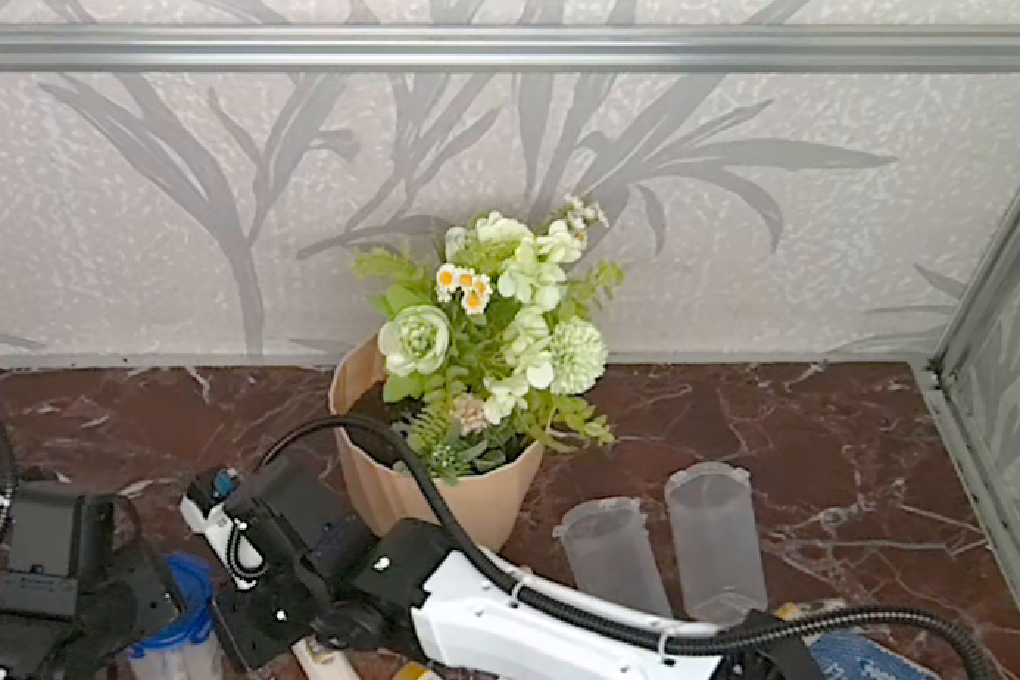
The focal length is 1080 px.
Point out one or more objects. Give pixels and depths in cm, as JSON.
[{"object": "green white artificial flowers", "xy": [487, 353], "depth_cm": 86.0}]
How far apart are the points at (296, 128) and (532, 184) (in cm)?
24.6
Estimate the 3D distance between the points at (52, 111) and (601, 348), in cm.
56.9
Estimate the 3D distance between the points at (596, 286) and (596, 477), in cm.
30.1
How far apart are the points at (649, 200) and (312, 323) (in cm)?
39.1
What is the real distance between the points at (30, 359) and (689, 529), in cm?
76.2
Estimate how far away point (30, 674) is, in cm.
58.1
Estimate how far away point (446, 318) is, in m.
0.869
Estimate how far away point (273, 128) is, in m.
1.048
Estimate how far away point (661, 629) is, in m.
0.581
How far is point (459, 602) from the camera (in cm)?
63.4
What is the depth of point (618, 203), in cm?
112.2
